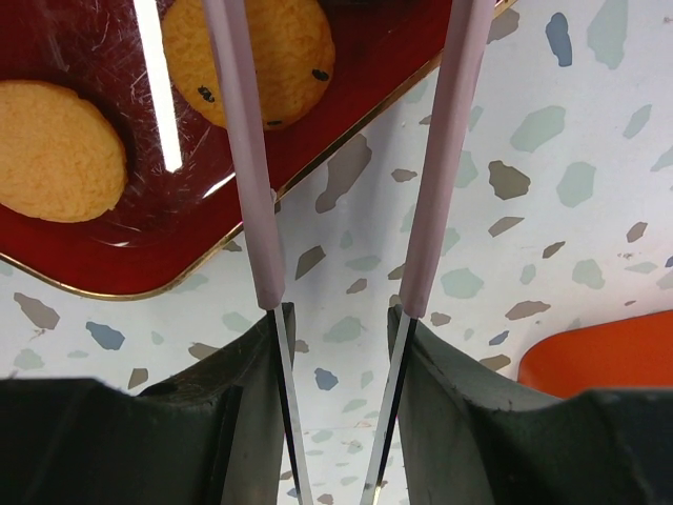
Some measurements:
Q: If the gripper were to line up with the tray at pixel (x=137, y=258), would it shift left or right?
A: Left.
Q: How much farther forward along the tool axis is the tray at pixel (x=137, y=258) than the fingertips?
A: 9 millimetres.
